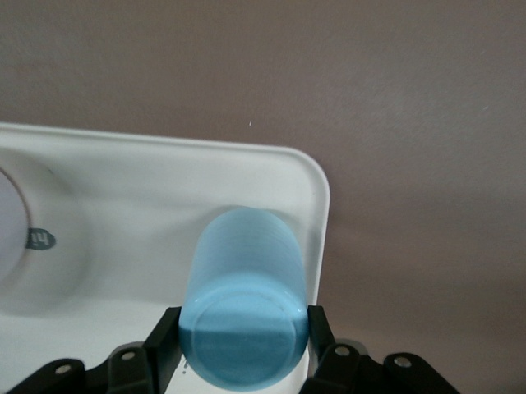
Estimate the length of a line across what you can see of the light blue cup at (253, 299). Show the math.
Real size ≈ 5.1 cm
Opposite edges: (185, 299), (306, 299)
Size in the image = 306 − 185 = 121 px
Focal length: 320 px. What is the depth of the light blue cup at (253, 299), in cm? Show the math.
Depth = focal length × real size ÷ size in the image = 320 × 5.1 ÷ 121 = 13.5 cm
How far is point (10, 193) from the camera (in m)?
0.207
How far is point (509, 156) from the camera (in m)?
0.225
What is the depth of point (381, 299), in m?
0.242
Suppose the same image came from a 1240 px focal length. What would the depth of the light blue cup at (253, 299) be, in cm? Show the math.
Depth = focal length × real size ÷ size in the image = 1240 × 5.1 ÷ 121 = 52.3 cm
